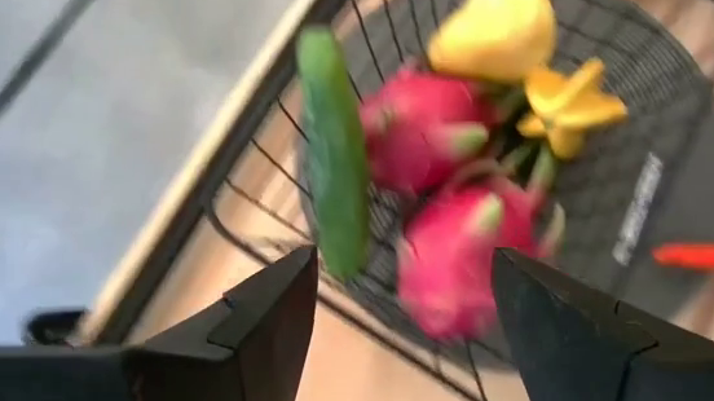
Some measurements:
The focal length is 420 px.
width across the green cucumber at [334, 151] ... 3.9 cm
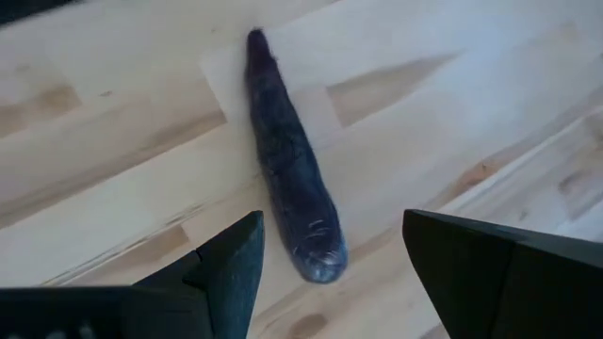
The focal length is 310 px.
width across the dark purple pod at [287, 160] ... 3.3 cm
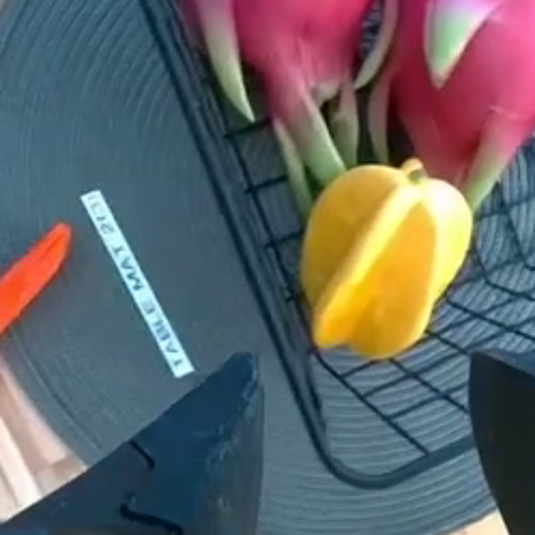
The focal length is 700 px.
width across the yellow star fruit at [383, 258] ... 6.5 cm
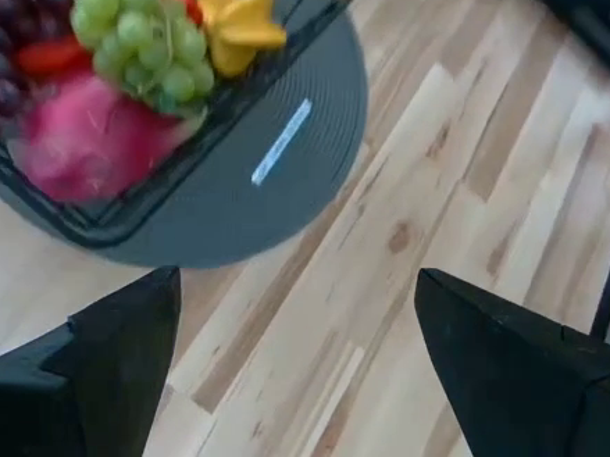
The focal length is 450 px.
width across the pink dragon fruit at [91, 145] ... 8.1 cm
